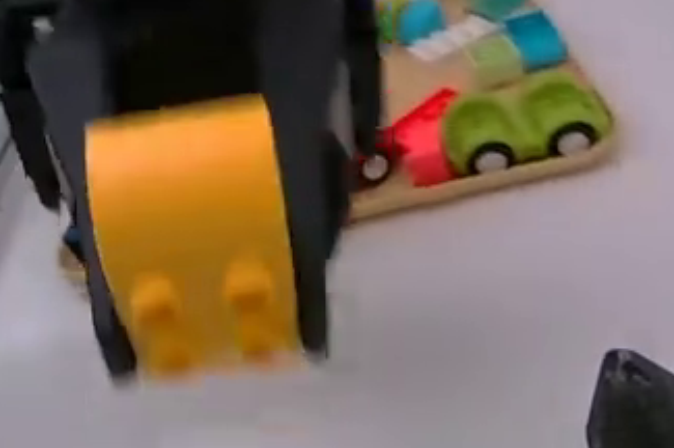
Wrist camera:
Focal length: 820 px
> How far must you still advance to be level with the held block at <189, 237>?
4.3 cm
